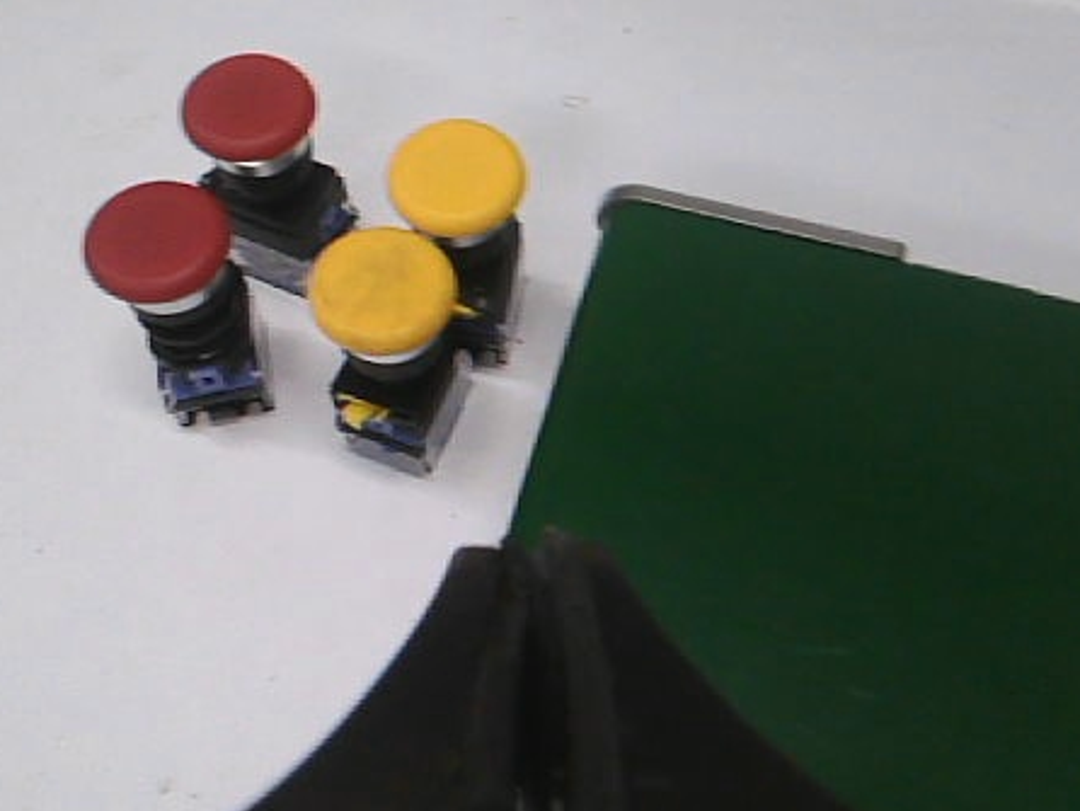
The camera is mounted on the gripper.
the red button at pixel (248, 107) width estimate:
37 mm
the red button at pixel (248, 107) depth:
331 mm
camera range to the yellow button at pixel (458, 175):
318 mm
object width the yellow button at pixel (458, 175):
36 mm
